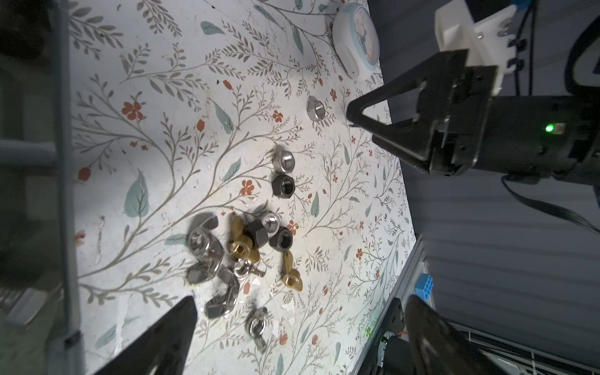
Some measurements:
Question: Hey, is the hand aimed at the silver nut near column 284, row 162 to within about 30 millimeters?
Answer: Yes.

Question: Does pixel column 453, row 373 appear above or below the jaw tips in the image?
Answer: Below.

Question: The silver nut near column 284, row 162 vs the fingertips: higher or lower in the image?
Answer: Higher.

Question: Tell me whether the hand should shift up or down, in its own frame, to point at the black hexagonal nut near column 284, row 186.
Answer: Down.

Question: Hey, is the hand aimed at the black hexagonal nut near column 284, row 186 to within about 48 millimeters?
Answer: Yes.

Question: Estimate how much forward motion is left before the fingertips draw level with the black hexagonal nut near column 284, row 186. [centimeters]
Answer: Approx. 16.1 centimeters.

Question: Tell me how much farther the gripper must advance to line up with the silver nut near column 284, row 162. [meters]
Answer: Approx. 0.175 meters.

